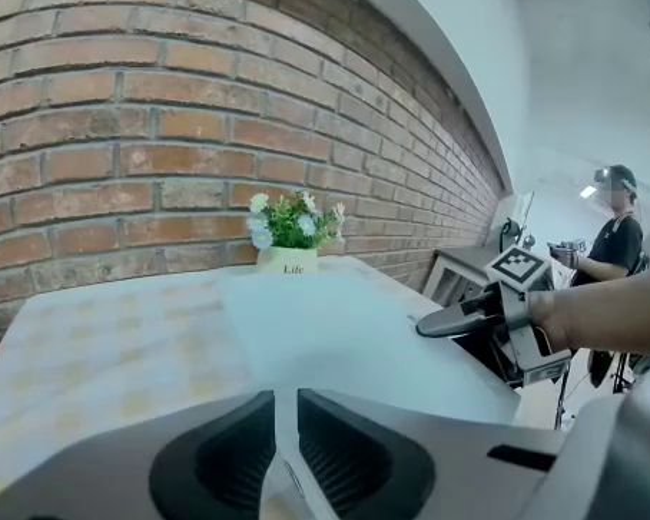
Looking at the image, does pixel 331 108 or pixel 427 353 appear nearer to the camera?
pixel 427 353

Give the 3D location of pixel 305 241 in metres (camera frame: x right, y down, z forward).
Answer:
(-0.035, -0.035, 0.402)

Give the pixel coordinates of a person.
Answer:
[610,234]

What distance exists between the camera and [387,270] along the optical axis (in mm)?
893

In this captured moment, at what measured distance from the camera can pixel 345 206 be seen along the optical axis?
0.60m

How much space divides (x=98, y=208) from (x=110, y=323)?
18.3 cm

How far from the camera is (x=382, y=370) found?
196mm

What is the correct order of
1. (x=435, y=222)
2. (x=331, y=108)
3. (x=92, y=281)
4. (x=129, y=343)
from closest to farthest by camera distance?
(x=129, y=343)
(x=92, y=281)
(x=331, y=108)
(x=435, y=222)

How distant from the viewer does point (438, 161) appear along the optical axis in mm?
870

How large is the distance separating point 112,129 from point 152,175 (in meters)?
0.10

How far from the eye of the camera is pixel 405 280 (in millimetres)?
1069

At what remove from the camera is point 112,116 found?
19.8cm

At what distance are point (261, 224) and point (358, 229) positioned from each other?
38.1 cm

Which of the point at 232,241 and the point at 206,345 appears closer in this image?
the point at 206,345

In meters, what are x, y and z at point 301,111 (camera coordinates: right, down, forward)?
(-0.038, -0.308, 0.409)

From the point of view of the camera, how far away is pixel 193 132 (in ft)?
0.96

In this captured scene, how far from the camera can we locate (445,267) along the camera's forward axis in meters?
1.17

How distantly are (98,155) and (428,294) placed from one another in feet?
4.79
